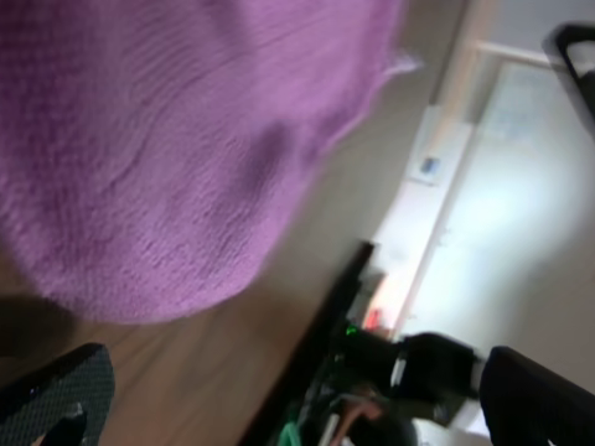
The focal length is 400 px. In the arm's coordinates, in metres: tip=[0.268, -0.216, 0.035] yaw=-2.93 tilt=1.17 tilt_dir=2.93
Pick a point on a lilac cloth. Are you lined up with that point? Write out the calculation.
Lilac cloth: pixel (145, 117)
Going straight down, the gripper lands at: (113, 283)
Offset right in the image ~ 0.012 m
Offset up in the image ~ 0.051 m
Image right, in the arm's axes = (cos(yaw), sin(yaw)) = (cos(-2.93), sin(-2.93)) = (-0.978, -0.210)
Image up, in the arm's axes = (-sin(yaw), cos(yaw)) = (0.210, -0.978)
Move = offset right * image right + offset up * image up = 0.012 * (-0.978, -0.210) + 0.051 * (0.210, -0.978) = (-0.001, -0.052) m
Target = tip + move = (0.268, -0.216) + (-0.001, -0.052) = (0.267, -0.268) m
Distance to move = sqrt((-0.001)**2 + (-0.052)**2) = 0.052 m
Lined up (within 0.02 m)? 0.052 >= 0.02, so no
